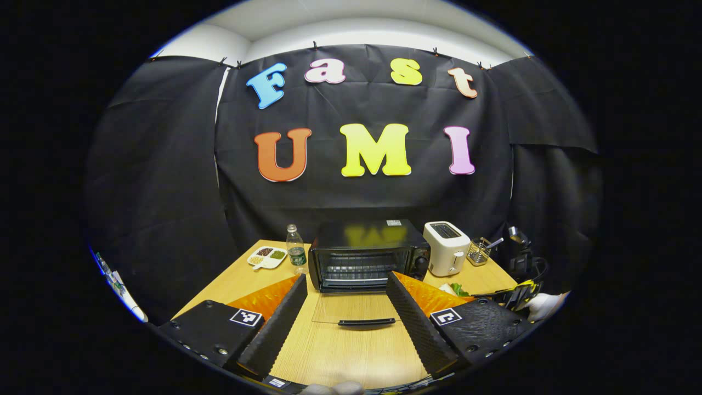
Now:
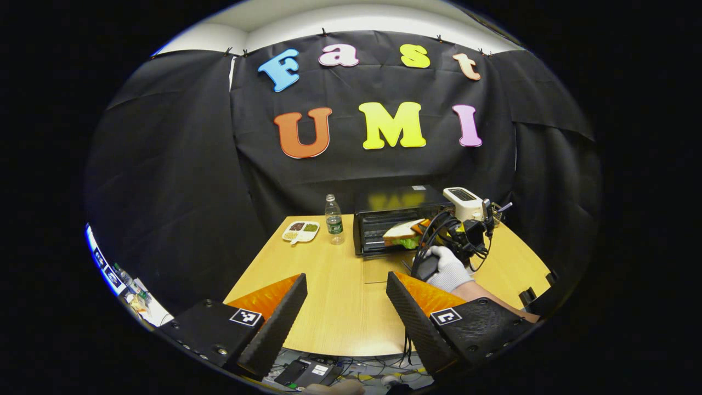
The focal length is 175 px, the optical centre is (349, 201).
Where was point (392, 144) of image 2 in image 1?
[374, 171]
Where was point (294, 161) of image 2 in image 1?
[270, 184]
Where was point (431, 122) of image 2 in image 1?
[419, 146]
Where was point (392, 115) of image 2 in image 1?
[376, 139]
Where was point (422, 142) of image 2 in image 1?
[407, 170]
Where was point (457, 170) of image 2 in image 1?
[445, 201]
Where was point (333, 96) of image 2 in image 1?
[314, 116]
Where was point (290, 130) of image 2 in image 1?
[269, 151]
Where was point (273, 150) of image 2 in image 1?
[251, 171]
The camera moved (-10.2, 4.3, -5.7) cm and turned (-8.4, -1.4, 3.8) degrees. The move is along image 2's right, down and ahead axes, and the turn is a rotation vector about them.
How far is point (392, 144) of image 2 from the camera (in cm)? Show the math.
Same point in image 1: (374, 171)
Lens distortion: too large to triangulate
Depth ≈ 84.9 cm
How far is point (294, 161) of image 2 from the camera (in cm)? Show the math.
Same point in image 1: (270, 184)
Lens distortion: too large to triangulate
Depth ≈ 85.8 cm
